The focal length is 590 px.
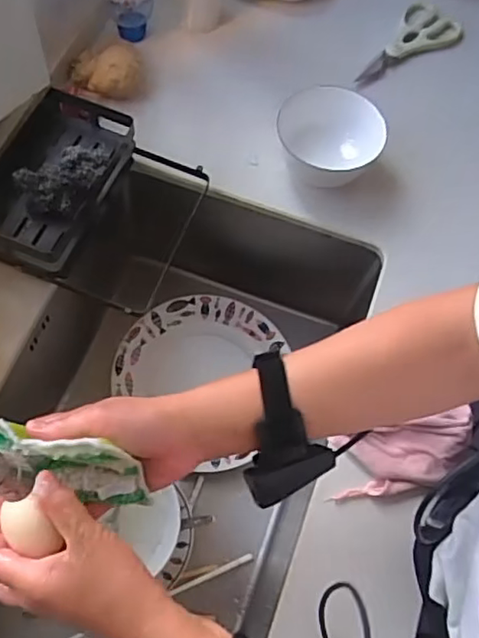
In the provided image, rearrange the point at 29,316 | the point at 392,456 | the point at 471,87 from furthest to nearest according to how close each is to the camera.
the point at 471,87, the point at 29,316, the point at 392,456

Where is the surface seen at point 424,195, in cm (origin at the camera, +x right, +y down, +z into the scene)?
(23.9, -16.1, 80.7)

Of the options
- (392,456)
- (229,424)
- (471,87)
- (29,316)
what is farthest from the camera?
(471,87)

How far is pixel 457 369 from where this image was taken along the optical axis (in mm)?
416

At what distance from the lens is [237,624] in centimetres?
72.0

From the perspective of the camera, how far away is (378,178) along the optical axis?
0.741 meters

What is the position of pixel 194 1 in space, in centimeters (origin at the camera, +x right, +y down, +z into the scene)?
(-7.6, -49.3, 93.5)

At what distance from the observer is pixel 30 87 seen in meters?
0.582

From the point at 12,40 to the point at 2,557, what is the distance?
452mm

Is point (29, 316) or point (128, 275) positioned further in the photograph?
point (128, 275)

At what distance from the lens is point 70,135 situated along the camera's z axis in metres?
0.702

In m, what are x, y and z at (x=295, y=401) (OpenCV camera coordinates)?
(0.039, 0.062, 0.432)

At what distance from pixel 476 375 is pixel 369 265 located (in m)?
0.359

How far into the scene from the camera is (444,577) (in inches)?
19.10

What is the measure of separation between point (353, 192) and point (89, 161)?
318 mm

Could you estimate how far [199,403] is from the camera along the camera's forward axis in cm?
42.9

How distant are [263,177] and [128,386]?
333 mm

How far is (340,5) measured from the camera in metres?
0.893

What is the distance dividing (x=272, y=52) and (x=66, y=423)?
27.03 inches

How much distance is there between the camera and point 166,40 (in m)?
0.815

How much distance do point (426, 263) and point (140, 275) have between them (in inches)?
16.28

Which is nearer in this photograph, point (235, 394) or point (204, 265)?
point (235, 394)

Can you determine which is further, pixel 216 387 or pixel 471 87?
pixel 471 87
